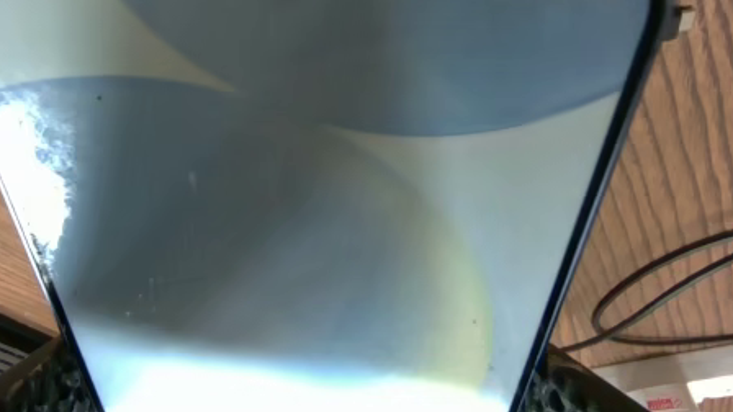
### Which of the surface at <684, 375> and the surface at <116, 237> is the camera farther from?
When the surface at <684, 375> and the surface at <116, 237> are compared by camera distance, the farther is the surface at <684, 375>.

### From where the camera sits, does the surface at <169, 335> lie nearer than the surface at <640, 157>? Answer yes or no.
yes

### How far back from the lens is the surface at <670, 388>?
The distance from the camera to the surface at <670, 388> comes out to 45.7 cm.

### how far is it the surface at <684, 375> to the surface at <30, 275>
The surface at <30, 275> lies at a distance from the surface at <684, 375> of about 50.1 cm.

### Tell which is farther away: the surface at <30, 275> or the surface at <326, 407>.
Comparing the surface at <326, 407> and the surface at <30, 275>, the more distant object is the surface at <30, 275>.

